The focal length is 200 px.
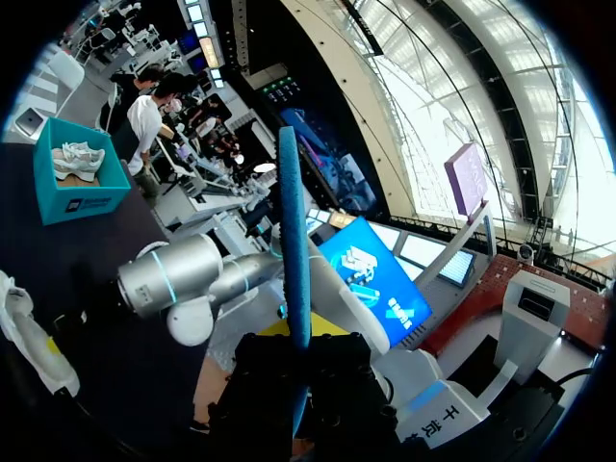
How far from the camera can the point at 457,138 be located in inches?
133.34

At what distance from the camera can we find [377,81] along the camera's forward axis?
4.110m

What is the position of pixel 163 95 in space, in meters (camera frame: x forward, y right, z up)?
(0.887, -0.989, 0.968)

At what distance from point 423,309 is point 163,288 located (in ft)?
5.689

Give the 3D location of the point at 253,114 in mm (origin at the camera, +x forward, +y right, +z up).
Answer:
(5711, -1738, 4020)

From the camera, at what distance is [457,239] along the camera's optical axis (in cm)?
172.6

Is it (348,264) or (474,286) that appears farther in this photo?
(474,286)

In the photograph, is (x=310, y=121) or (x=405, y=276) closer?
(x=405, y=276)

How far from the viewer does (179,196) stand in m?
2.111

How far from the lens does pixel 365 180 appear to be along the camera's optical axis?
6.196 meters

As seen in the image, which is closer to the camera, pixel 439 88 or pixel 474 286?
pixel 474 286

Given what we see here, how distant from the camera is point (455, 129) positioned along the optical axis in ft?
10.890

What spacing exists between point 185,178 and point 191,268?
2.350 metres

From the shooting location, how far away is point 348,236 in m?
1.635

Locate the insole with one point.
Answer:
(294, 222)

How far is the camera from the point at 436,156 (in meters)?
4.097

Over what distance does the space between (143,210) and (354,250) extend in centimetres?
146.8

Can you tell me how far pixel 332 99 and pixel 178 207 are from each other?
17.136 ft
